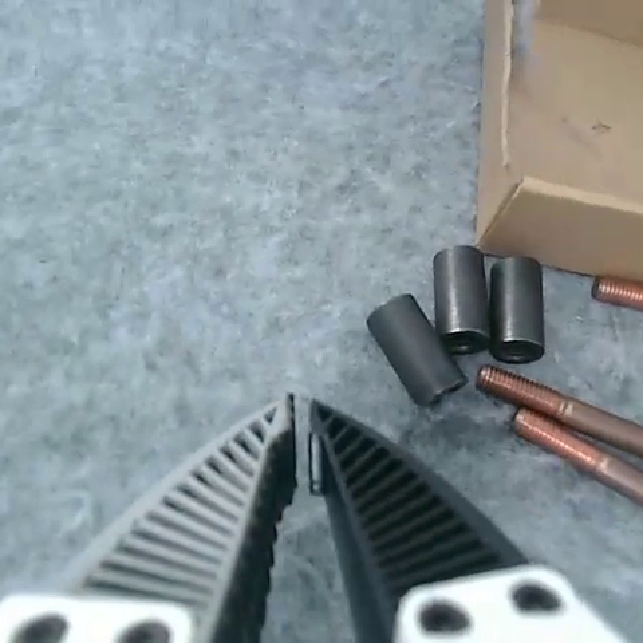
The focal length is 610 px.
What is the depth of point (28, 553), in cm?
16.1
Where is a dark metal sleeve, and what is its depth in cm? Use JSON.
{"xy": [426, 369], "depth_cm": 17.6}
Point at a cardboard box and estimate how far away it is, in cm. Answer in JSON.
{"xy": [611, 174], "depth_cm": 25.8}
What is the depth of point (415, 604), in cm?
7.3
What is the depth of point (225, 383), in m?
0.185
